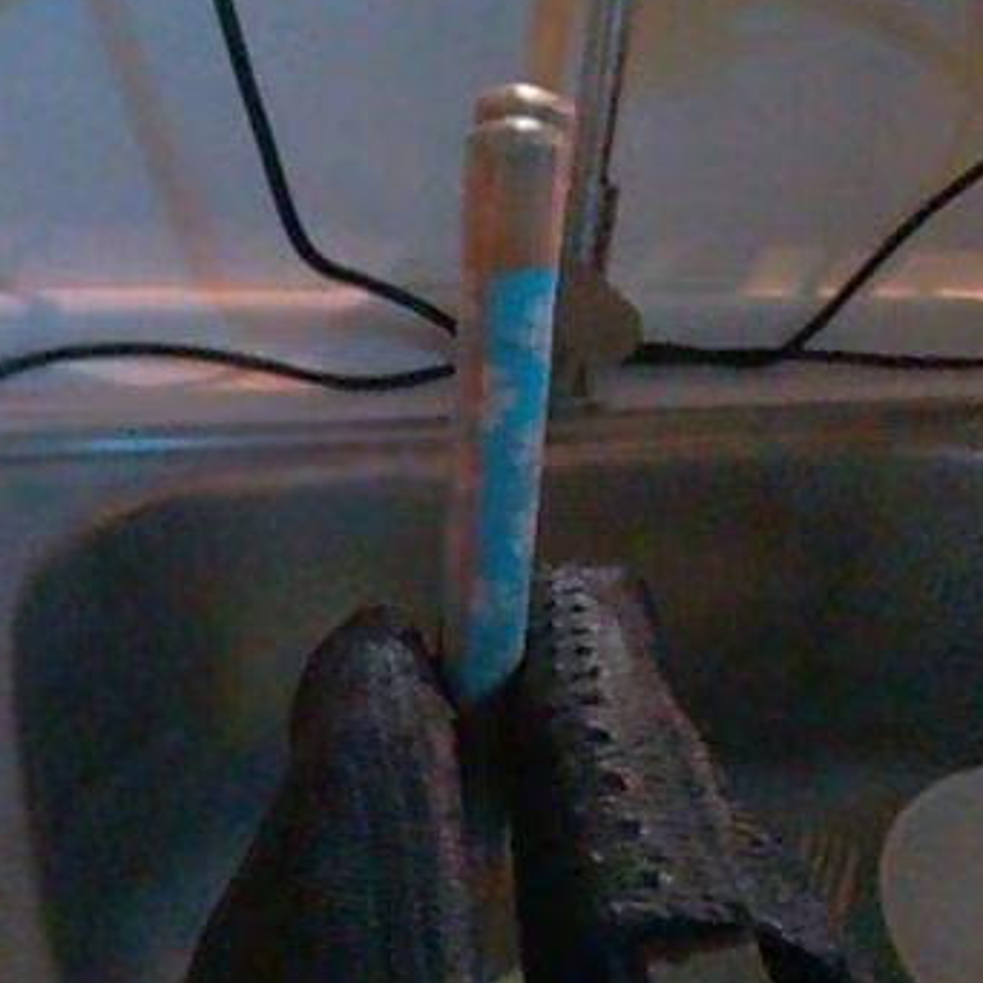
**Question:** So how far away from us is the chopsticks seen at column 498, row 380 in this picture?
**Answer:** I'd say 8 cm.

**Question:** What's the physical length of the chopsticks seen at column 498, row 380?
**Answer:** Around 4 cm long.

